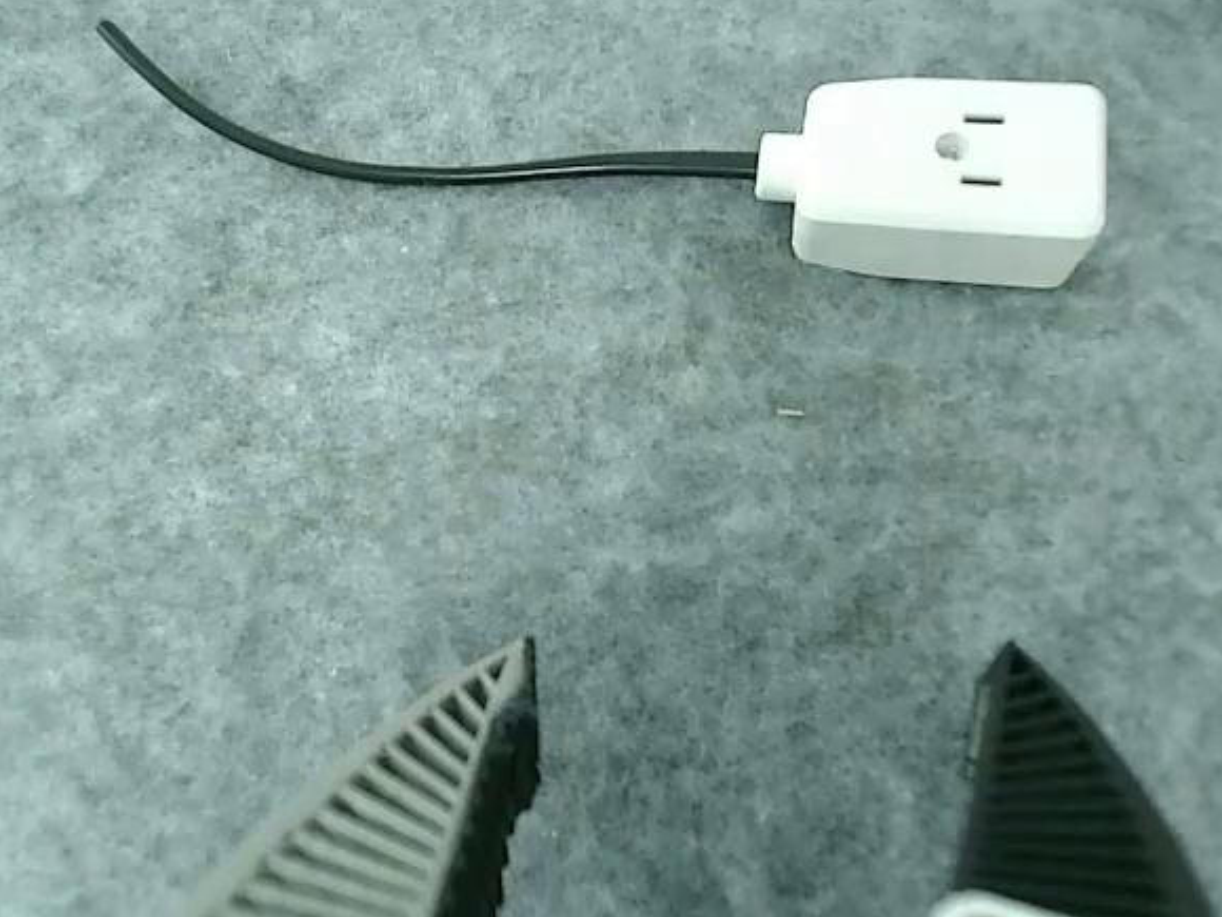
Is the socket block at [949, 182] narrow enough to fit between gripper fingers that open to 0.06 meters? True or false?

true

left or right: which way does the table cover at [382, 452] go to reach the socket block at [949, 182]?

right

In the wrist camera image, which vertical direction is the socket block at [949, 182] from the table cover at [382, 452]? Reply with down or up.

up

